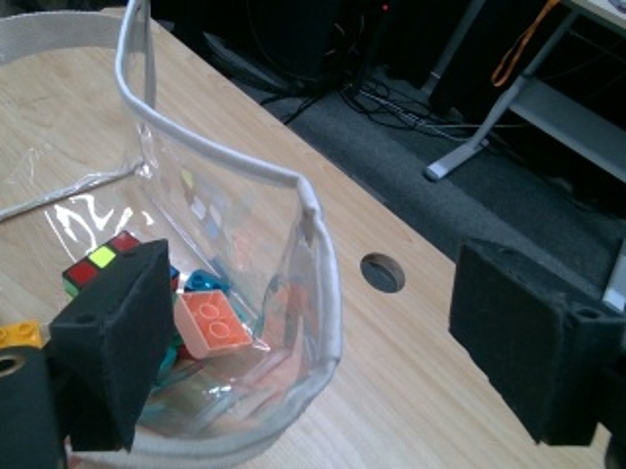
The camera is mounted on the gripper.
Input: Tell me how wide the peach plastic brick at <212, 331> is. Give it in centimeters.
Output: It's about 3.5 centimeters across.
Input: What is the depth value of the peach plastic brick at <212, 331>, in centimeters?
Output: Roughly 26.2 centimeters.
